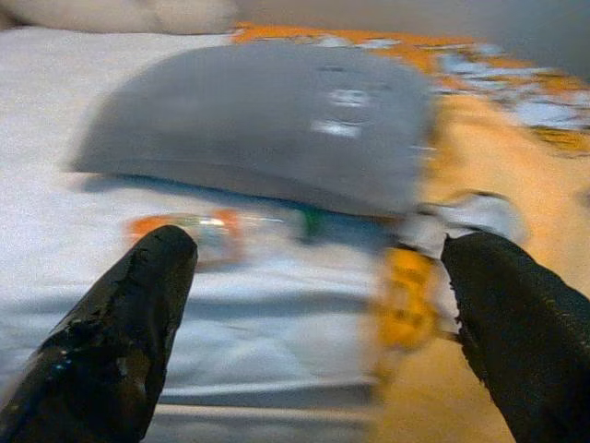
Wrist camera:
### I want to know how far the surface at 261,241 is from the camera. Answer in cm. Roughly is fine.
39cm

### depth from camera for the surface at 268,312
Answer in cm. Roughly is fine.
34cm

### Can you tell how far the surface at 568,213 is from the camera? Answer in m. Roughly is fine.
0.33m

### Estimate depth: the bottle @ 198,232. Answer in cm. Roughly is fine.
34cm

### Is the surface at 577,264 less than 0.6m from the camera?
yep

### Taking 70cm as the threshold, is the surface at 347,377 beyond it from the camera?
nope

